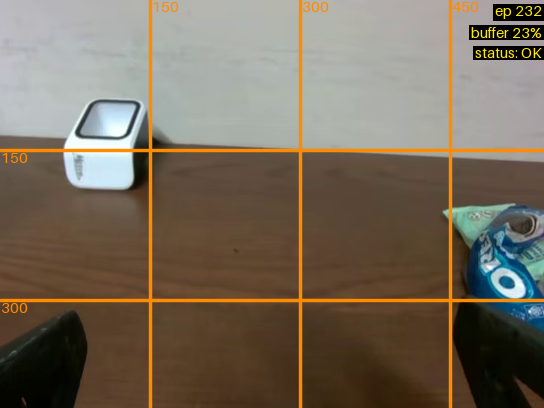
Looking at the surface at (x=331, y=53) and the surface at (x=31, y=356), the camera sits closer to the surface at (x=31, y=356).
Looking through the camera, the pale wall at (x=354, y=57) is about 21.4 in away.
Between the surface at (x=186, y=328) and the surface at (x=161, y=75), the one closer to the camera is the surface at (x=186, y=328).
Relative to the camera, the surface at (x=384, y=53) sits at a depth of 21.3 in.
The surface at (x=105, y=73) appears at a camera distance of 21.7 in.
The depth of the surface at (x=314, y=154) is 23.8 in.
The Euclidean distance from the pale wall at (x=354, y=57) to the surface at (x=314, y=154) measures 6.2 in.
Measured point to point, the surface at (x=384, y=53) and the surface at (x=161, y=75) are 13.2 in apart.
